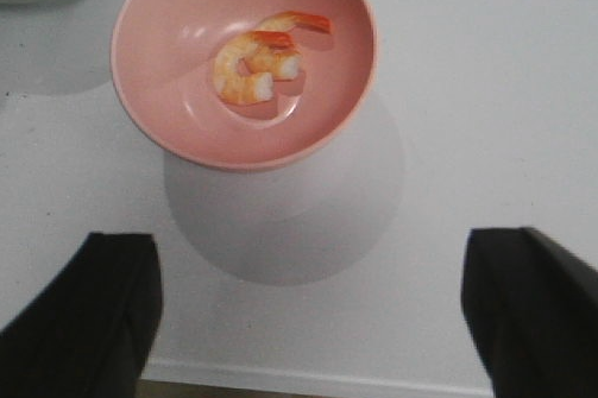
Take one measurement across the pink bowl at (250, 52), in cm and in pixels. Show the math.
Real size ≈ 13.2 cm
Opposite edges: (112, 52), (376, 52)
Size in the image = 376 - 112 = 264 px
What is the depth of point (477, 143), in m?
0.33
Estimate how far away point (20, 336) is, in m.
0.08
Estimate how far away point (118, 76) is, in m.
0.29
